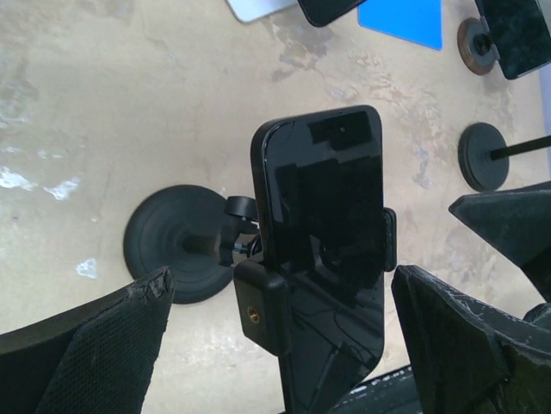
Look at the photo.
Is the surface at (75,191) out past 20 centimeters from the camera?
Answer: Yes.
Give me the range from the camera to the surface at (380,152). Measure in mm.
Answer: 170 millimeters.
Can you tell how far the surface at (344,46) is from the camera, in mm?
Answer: 466 millimeters.
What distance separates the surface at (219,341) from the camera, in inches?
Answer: 14.8 inches.
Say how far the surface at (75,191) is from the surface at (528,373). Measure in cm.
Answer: 34.9 centimeters.
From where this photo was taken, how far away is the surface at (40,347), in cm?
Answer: 7.9 centimeters.
